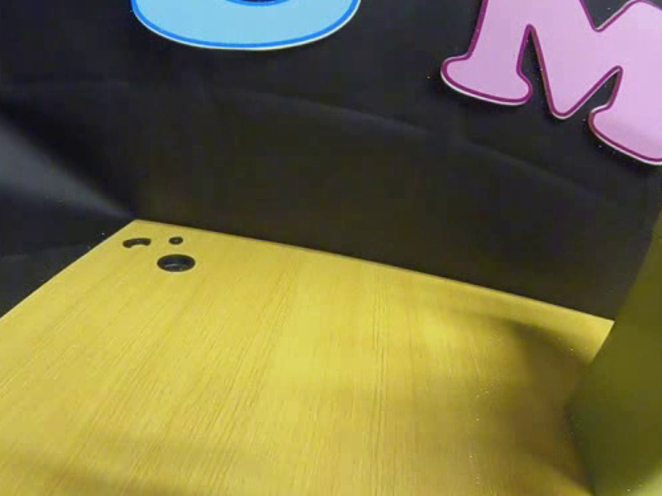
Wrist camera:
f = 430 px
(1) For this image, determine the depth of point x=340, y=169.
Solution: 58.0 centimetres.
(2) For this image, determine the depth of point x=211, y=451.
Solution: 28.4 centimetres.
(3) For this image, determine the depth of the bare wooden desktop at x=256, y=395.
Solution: 35.9 centimetres.
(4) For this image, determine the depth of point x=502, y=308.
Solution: 63.5 centimetres.
